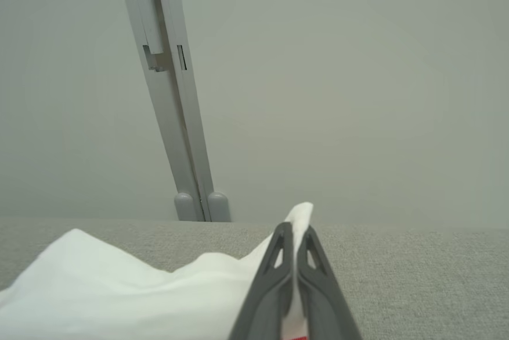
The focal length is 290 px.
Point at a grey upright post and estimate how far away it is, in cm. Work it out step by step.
Pixel: (174, 110)
Endpoints: (155, 116), (198, 106)
Size in the image = √((198 − 155)² + (116 − 106)²) = 44 px
Actual size ≈ 7.9 cm
Depth = focal length × actual size ÷ size in the image = 290 × 7.9 ÷ 44 = 52.1 cm
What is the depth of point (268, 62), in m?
0.446
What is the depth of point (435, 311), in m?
0.195
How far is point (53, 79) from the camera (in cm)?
46.2
